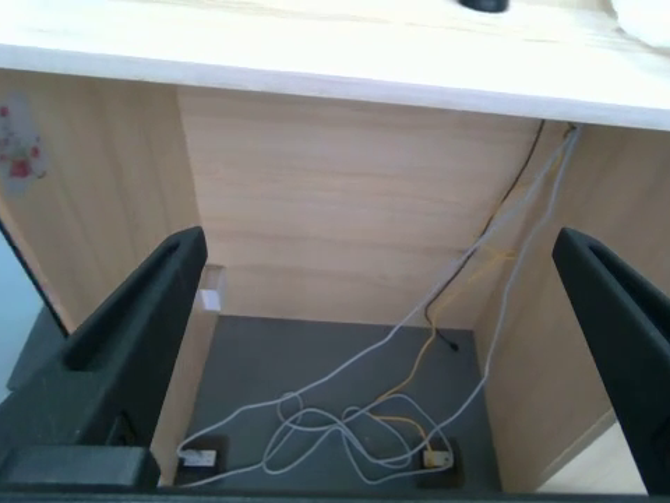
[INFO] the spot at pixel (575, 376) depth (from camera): 0.819 metres
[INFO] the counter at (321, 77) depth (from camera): 0.270 metres
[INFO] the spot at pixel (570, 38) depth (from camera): 0.412 metres
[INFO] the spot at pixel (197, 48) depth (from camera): 0.291 metres
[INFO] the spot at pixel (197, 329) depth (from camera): 1.152 metres
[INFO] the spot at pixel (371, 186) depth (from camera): 1.015 metres
